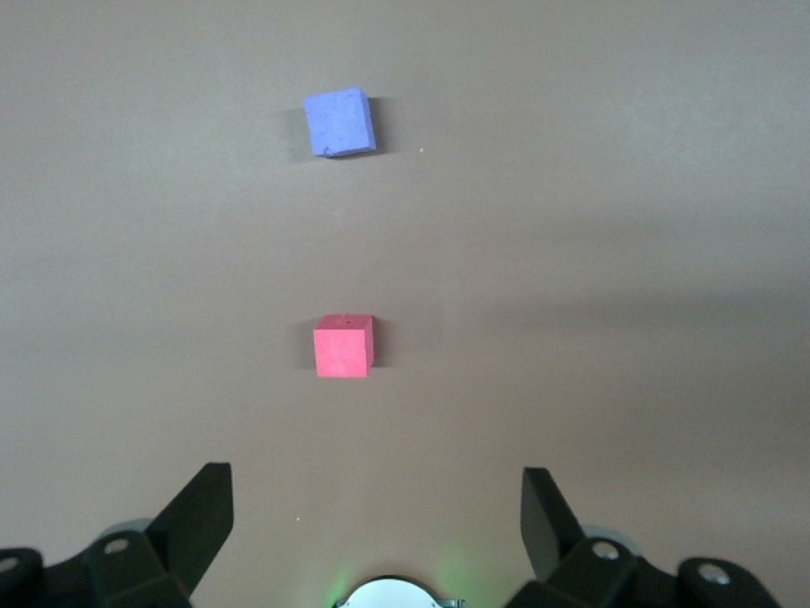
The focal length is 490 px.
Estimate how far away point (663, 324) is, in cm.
59.7
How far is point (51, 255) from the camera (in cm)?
62.0
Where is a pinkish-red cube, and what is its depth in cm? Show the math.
Location: (344, 336)
Endpoints: (343, 314), (343, 376)
Span in the image = 376 - 314 = 62 px
Actual span ≈ 7.6 cm
Depth = focal length × actual span / span in the image = 490 × 7.6 / 62 = 60.1 cm
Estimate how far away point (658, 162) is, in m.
0.551
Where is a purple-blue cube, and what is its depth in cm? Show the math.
Location: (338, 114)
Endpoints: (334, 91), (345, 154)
Span in the image = √((345 - 334)² + (154 - 91)²) = 64 px
Actual span ≈ 6.3 cm
Depth = focal length × actual span / span in the image = 490 × 6.3 / 64 = 48.2 cm
